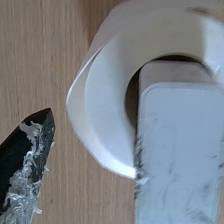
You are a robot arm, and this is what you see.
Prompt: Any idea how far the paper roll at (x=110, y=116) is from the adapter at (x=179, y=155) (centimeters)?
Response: 5.2 centimetres.

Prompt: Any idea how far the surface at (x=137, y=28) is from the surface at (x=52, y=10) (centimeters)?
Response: 11.6 centimetres.

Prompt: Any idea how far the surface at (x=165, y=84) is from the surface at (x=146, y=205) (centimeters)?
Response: 4.8 centimetres.

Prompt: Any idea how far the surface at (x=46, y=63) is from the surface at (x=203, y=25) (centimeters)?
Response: 14.4 centimetres.

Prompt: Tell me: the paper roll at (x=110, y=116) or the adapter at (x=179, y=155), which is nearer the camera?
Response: The adapter.

